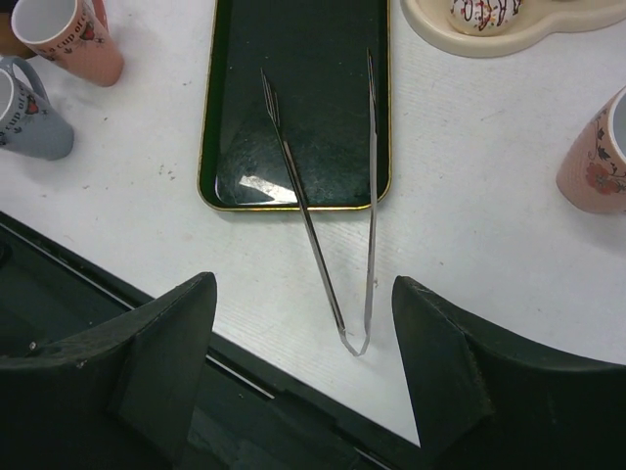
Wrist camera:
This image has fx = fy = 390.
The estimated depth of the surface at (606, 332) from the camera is 30.9 cm.
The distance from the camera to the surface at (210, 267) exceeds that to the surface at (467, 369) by 29.3 cm.
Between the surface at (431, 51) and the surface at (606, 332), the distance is 29.7 cm.
